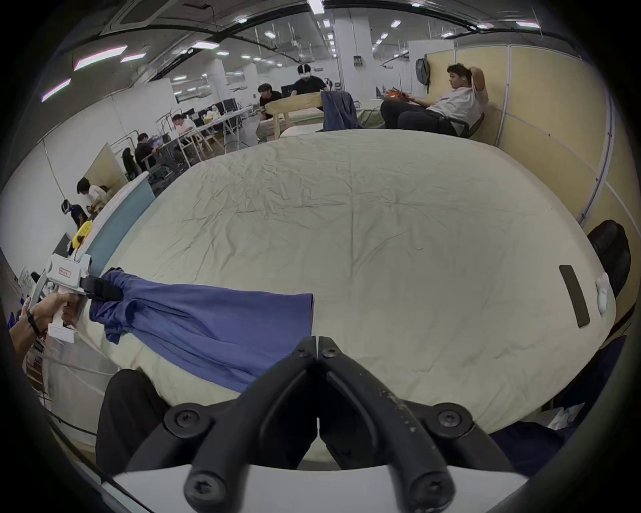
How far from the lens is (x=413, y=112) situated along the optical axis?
90.6cm

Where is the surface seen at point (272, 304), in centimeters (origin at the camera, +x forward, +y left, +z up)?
(26.2, 7.0, -6.8)

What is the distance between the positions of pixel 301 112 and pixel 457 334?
2.254 m

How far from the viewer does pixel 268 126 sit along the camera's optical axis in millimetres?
1677

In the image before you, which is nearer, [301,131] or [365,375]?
[365,375]

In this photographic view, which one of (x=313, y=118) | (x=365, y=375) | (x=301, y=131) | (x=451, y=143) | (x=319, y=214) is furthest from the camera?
(x=313, y=118)

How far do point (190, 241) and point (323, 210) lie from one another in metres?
0.351

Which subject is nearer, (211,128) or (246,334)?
(246,334)

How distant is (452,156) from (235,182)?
81.1cm

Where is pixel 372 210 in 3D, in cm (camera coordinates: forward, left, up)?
(37.8, -10.7, 9.6)

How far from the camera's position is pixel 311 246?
0.338 metres

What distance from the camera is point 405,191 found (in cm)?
41.1

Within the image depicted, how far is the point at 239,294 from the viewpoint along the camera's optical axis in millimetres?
279

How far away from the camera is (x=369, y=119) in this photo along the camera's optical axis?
1519 mm

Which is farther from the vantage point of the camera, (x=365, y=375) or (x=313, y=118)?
(x=313, y=118)

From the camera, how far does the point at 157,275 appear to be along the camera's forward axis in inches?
14.24

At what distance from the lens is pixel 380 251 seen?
307 millimetres

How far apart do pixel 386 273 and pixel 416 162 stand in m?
0.460

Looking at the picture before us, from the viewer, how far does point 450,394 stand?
0.496ft

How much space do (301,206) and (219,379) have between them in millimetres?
371

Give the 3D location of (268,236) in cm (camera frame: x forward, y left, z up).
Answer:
(37.6, 10.6, 4.2)

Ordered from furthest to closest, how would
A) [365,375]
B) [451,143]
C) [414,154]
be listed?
[451,143] → [414,154] → [365,375]

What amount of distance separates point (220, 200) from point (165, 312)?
39.3 centimetres
